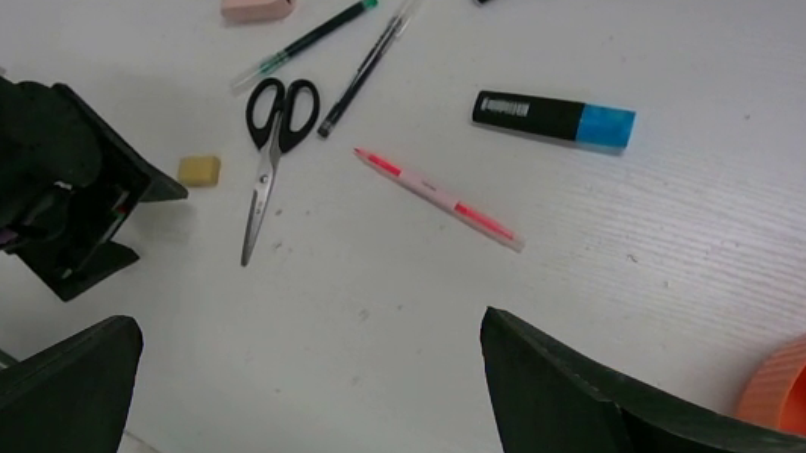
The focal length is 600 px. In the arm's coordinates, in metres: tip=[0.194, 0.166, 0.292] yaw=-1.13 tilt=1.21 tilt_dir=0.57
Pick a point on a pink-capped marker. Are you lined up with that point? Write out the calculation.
Pink-capped marker: pixel (399, 174)
Where the gripper would land, going straight down: (462, 397)
Error right in the image ≈ -0.032 m
Error up in the image ≈ 0.158 m
Image right, in the arm's axes = (cos(yaw), sin(yaw)) = (cos(-1.13), sin(-1.13)) = (0.427, -0.904)
Image up, in the arm's axes = (-sin(yaw), cos(yaw)) = (0.904, 0.427)
Move = error right · image right + error up · image up = -0.032 · (0.427, -0.904) + 0.158 · (0.904, 0.427) = (0.129, 0.096) m
Goal = tip + move = (0.194, 0.166) + (0.129, 0.096) = (0.323, 0.262) m
Distance to move = √(0.129² + 0.096²) = 0.161 m
Lined up (within 0.02 m)? 0.161 ≥ 0.02, so no
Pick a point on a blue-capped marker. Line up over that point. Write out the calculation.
Blue-capped marker: pixel (585, 123)
Where the gripper would land, going straight down: (462, 397)
Error right in the image ≈ 0.096 m
Error up in the image ≈ 0.169 m
Image right, in the arm's axes = (cos(yaw), sin(yaw)) = (cos(-1.13), sin(-1.13)) = (0.427, -0.904)
Image up, in the arm's axes = (-sin(yaw), cos(yaw)) = (0.904, 0.427)
Move = error right · image right + error up · image up = 0.096 · (0.427, -0.904) + 0.169 · (0.904, 0.427) = (0.194, -0.015) m
Goal = tip + move = (0.194, 0.166) + (0.194, -0.015) = (0.388, 0.151) m
Distance to move = √(0.194² + (-0.015)²) = 0.195 m
Lined up before the move (within 0.02 m)? 0.195 ≥ 0.02, so no
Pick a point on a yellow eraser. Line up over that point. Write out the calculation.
Yellow eraser: pixel (197, 168)
Where the gripper would land, going straight down: (462, 397)
Error right in the image ≈ -0.199 m
Error up in the image ≈ 0.188 m
Image right, in the arm's axes = (cos(yaw), sin(yaw)) = (cos(-1.13), sin(-1.13)) = (0.427, -0.904)
Image up, in the arm's axes = (-sin(yaw), cos(yaw)) = (0.904, 0.427)
Move = error right · image right + error up · image up = -0.199 · (0.427, -0.904) + 0.188 · (0.904, 0.427) = (0.085, 0.260) m
Goal = tip + move = (0.194, 0.166) + (0.085, 0.260) = (0.279, 0.426) m
Distance to move = √(0.085² + 0.260²) = 0.274 m
Lined up before the move (within 0.02 m)? 0.274 ≥ 0.02, so no
